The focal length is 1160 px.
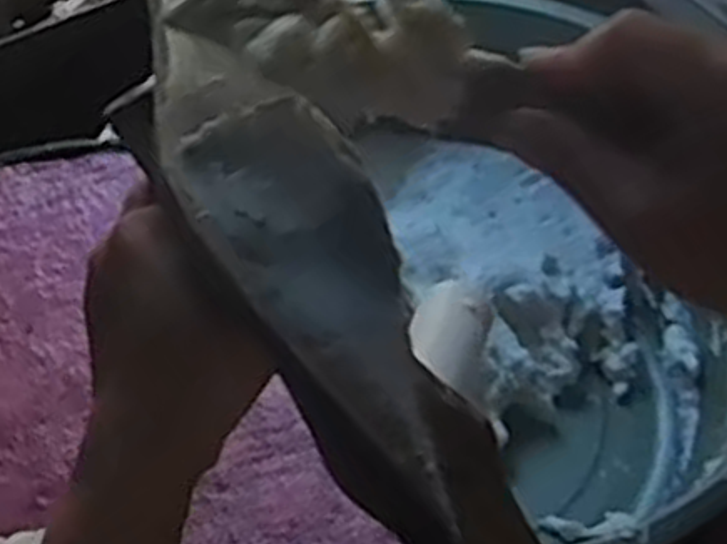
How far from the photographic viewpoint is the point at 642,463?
759 mm

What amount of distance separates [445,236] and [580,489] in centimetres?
18.6

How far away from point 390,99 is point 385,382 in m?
0.100

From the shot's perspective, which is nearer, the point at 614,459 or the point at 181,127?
the point at 181,127

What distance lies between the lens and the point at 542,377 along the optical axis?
0.770 meters

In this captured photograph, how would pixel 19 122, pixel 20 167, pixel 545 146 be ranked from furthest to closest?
1. pixel 19 122
2. pixel 20 167
3. pixel 545 146

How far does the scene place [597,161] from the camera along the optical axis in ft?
1.213

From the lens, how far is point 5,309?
0.601 meters

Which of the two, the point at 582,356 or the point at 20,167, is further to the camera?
the point at 582,356

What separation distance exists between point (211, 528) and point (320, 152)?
0.237 m

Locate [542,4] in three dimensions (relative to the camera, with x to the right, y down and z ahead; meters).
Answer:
(0.115, -0.173, 0.767)

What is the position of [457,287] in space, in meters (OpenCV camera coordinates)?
(0.039, 0.007, 0.495)

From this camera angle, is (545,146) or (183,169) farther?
(545,146)

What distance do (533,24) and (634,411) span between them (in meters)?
0.262

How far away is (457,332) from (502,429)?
0.917 feet

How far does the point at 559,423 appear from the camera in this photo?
77.1 centimetres

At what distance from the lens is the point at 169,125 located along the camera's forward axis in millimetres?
347

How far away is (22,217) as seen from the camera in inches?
25.08

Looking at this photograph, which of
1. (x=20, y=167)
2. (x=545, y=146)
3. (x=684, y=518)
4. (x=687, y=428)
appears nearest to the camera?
(x=545, y=146)

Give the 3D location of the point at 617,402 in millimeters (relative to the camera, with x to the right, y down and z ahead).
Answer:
(168, 87, 784)

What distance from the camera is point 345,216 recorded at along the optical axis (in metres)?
0.349

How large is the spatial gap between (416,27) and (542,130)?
51mm

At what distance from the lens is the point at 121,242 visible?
35.7 cm
